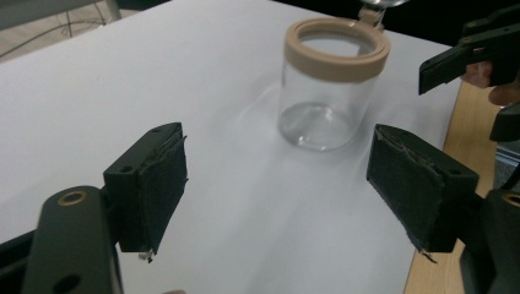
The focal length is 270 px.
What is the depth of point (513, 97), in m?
0.221
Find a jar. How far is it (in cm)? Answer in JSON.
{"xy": [331, 92], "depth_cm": 19.8}
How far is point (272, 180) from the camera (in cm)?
22.6
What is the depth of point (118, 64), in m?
0.349
